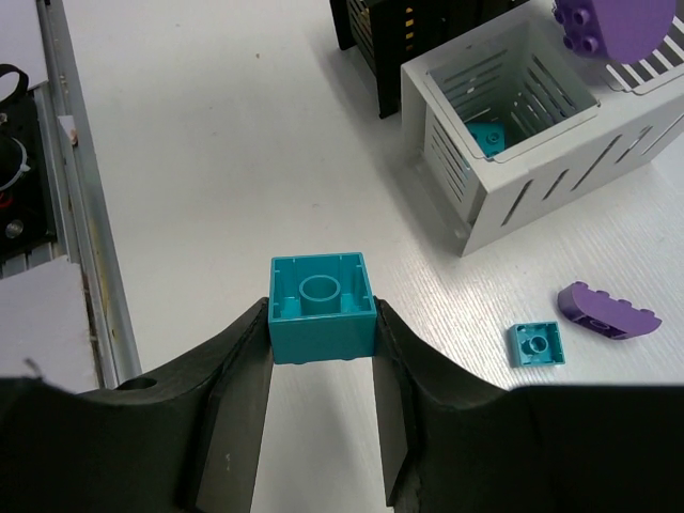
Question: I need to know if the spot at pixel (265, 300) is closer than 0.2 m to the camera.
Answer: Yes

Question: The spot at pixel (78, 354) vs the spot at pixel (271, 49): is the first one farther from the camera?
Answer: No

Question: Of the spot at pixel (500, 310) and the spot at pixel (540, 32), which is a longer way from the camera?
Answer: spot at pixel (500, 310)

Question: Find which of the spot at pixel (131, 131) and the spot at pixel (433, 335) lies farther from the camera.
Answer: spot at pixel (131, 131)

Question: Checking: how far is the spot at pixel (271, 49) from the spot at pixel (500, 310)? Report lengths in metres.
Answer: 0.368

